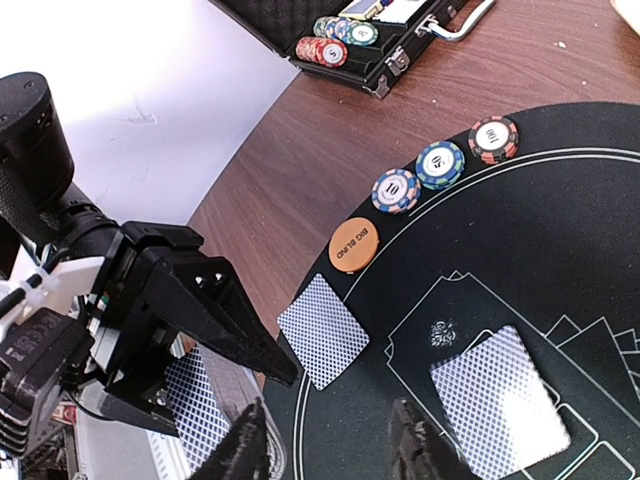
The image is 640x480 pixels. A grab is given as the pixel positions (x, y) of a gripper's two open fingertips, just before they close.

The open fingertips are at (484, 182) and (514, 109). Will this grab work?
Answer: Yes

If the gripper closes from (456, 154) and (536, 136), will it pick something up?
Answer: No

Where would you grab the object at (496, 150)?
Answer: [[479, 115], [511, 176]]

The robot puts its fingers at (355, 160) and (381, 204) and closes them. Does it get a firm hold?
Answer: No

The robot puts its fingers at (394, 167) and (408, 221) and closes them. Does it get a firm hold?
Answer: Yes

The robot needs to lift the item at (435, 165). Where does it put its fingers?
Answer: [[388, 156], [425, 229]]

